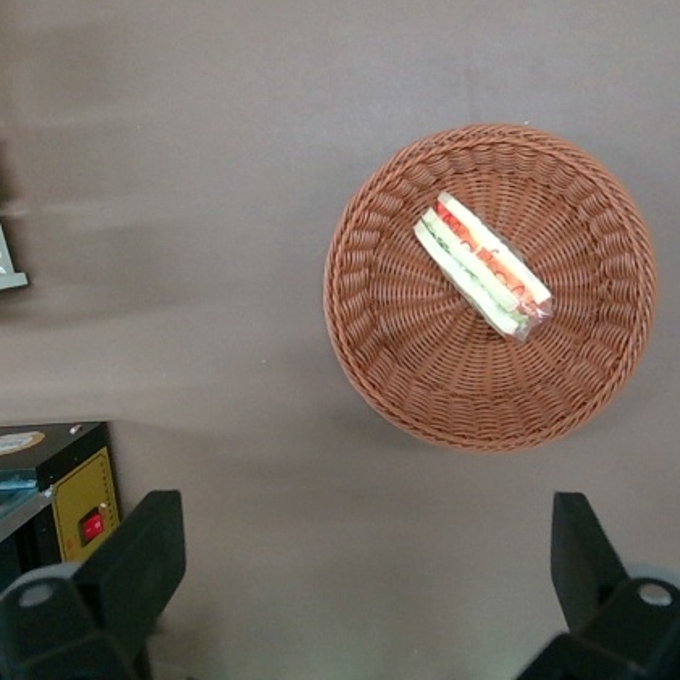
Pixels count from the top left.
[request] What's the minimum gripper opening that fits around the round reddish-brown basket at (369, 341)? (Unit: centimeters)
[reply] My estimate is 29.0 centimeters.
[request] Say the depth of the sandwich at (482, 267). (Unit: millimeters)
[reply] I'd say 507 millimeters.
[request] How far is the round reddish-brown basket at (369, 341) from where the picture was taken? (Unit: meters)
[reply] About 0.593 meters from the camera.
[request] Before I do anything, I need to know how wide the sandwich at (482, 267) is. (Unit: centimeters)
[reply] My estimate is 5.2 centimeters.
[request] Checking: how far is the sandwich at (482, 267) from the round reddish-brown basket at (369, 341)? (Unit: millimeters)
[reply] ~146 millimeters
